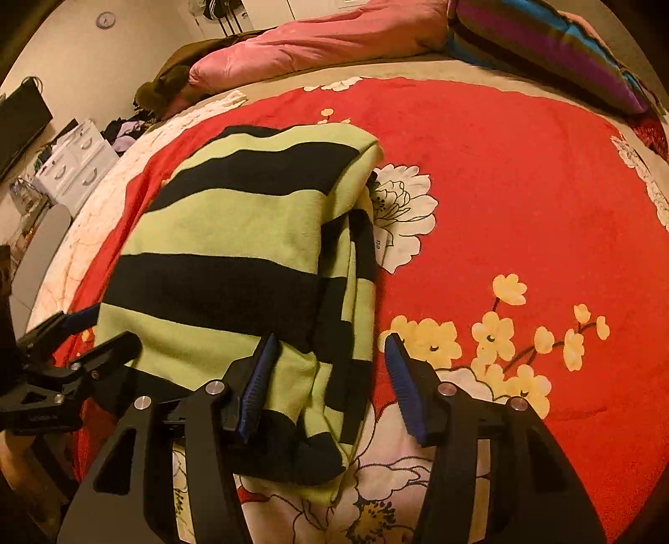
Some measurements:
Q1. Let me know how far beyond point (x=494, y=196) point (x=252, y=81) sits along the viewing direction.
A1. roughly 42.5 centimeters

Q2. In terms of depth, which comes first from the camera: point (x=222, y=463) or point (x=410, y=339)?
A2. point (x=222, y=463)

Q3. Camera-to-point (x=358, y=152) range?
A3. roughly 13.9 centimeters

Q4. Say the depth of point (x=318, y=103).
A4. roughly 30.7 centimeters

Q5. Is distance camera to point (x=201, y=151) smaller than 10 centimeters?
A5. no

